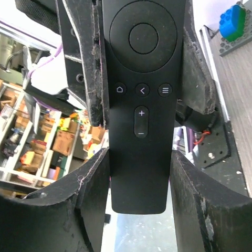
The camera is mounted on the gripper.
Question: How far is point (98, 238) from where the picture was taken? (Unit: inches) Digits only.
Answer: 4.0

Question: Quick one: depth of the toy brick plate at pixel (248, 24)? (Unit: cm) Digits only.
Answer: 43.4

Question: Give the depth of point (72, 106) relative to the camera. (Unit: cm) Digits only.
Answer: 52.6

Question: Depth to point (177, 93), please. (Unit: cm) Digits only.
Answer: 12.1

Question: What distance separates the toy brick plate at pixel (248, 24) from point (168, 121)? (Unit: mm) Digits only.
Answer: 429

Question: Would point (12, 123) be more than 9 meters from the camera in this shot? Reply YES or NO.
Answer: NO

